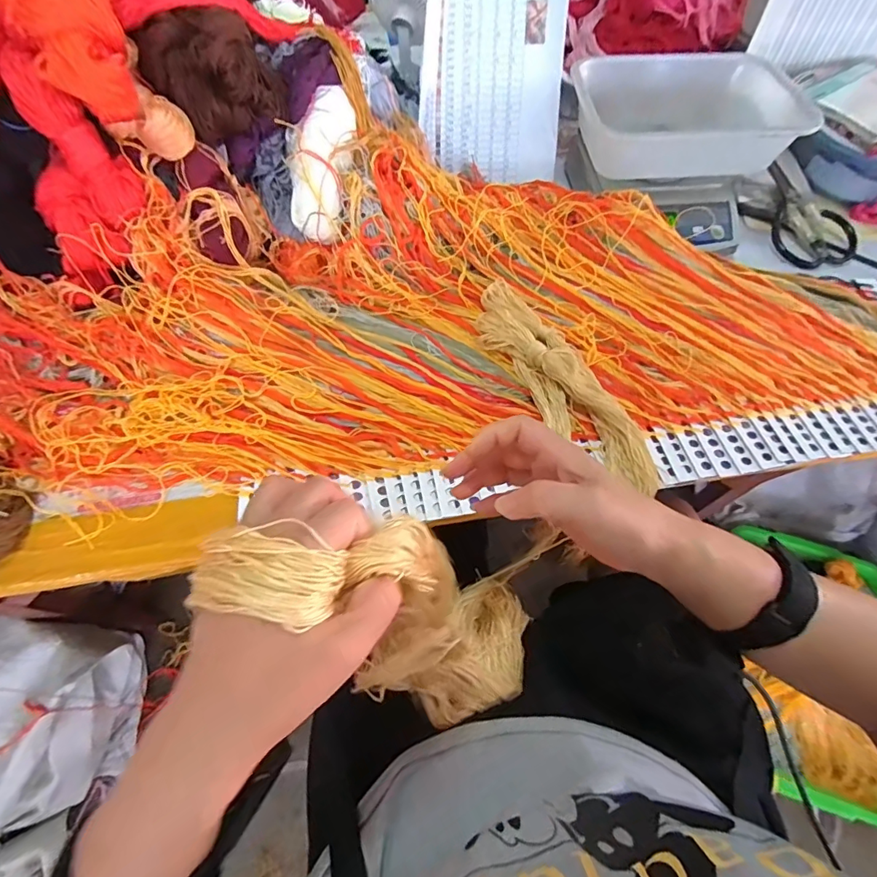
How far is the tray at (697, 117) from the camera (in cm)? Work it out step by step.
Opposite edges: (579, 121), (822, 113)
Actual span ≈ 33.0 cm
Apparent span = √((822 - 579)² + (121 - 113)²) = 243 px
Focal length ≈ 470 px
Distance from the camera = focal length · actual span / apparent span = 470 · 33.0 / 243 = 63.8 cm
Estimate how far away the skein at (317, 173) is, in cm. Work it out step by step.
Opposite edges: (330, 85), (308, 240)
Actual span ≈ 17.8 cm
Apparent span = √((330 - 308)² + (240 - 85)²) = 157 px
Distance from the camera = focal length · actual span / apparent span = 470 · 17.8 / 157 = 53.3 cm
